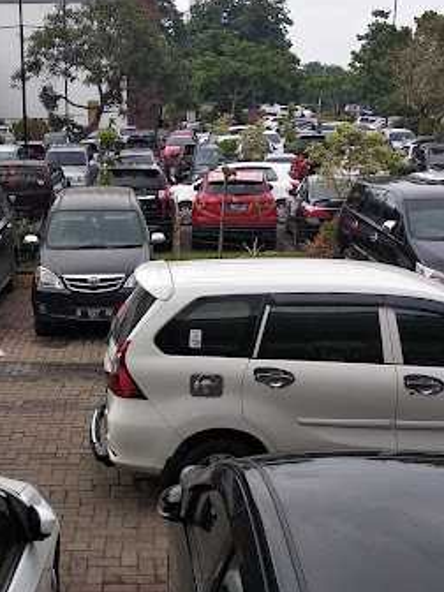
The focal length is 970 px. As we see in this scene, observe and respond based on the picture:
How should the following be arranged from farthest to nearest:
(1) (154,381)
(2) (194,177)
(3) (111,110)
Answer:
(3) (111,110) > (2) (194,177) > (1) (154,381)

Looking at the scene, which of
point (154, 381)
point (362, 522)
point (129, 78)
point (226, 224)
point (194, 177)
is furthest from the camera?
point (129, 78)

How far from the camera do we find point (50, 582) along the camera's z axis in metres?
4.74

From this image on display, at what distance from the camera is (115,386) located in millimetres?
6464

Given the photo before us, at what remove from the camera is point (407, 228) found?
1318 centimetres

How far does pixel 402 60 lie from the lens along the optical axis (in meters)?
48.2

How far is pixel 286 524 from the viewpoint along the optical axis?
330 centimetres

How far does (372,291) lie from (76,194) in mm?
8129

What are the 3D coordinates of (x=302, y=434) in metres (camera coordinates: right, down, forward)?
(0.53, 0.92, 6.49)

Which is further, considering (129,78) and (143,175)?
(129,78)

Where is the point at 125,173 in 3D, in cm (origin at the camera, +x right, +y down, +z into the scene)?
(-199, -252, 2000)

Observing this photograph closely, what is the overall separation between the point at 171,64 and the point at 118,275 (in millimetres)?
40380

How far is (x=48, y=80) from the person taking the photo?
57561 millimetres

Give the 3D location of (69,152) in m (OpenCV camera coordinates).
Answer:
(-4.42, -4.16, 27.95)

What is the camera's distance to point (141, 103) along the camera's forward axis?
57337 mm

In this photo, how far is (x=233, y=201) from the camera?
17.9 m

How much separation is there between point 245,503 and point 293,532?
0.38 metres

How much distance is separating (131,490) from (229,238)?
36.9 feet

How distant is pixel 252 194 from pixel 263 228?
25.8 inches

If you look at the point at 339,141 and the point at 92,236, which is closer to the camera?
the point at 92,236

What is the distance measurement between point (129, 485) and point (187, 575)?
3.12 m

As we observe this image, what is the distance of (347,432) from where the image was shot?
6.55m

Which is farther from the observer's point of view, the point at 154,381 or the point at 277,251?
the point at 277,251
